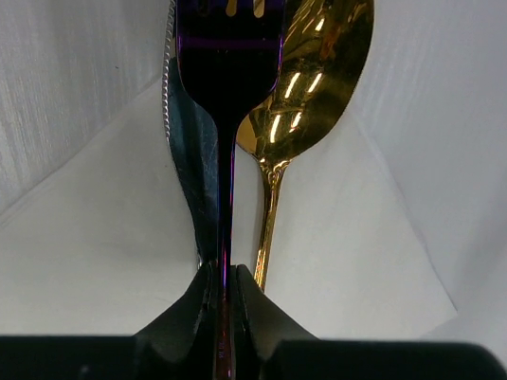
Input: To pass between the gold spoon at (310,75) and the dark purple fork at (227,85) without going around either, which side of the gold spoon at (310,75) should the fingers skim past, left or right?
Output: left
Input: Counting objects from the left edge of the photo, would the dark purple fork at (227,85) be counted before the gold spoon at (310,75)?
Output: yes
